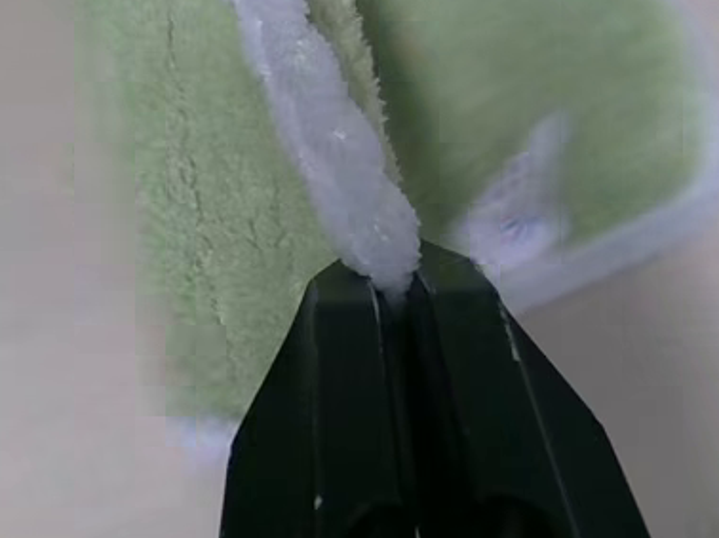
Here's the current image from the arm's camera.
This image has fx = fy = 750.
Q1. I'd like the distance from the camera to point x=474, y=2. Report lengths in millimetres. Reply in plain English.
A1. From the lens, point x=474, y=2 is about 175 mm away.

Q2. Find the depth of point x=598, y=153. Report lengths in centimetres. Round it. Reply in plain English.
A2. From where the picture was taken, point x=598, y=153 is about 18 cm away.

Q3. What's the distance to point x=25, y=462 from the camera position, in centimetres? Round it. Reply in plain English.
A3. Seen from the camera, point x=25, y=462 lies at a depth of 13 cm.

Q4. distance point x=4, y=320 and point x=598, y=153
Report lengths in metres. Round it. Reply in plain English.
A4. A string stretched from point x=4, y=320 to point x=598, y=153 would measure 0.13 m.

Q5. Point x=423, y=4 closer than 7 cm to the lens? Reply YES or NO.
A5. NO

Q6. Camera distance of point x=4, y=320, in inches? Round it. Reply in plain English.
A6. The estimated depth of point x=4, y=320 from the camera is 5 in.

